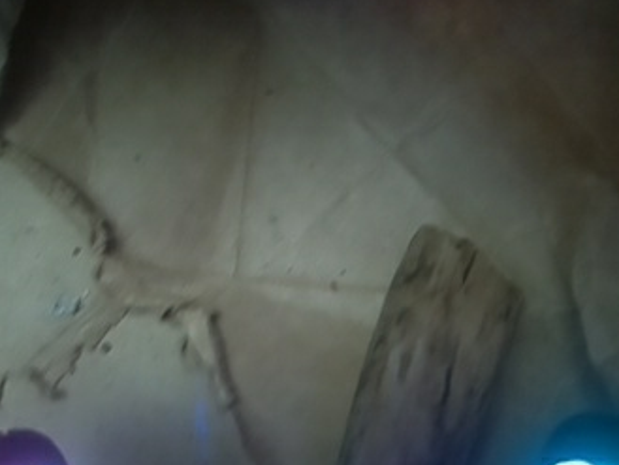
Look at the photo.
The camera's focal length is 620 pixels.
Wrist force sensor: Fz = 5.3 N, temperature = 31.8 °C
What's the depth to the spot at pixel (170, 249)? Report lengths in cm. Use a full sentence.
The distance between the lens and the spot at pixel (170, 249) is 11.0 cm.
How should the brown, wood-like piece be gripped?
Gently, across its narrower width
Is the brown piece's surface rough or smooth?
Rough
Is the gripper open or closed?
Open, tips wide apart
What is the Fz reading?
The Fz reading is 5.3 N.
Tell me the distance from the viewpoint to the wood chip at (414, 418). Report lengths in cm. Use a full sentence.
The distance between the camera and the wood chip at (414, 418) comes out to 10.3 cm.
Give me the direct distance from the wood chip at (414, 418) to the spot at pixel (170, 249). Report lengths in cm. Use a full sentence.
From the wood chip at (414, 418) to the spot at pixel (170, 249) it is 5.1 cm.
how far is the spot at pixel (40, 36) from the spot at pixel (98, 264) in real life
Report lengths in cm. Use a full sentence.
From the spot at pixel (98, 264) to the spot at pixel (40, 36) it is 4.3 cm.
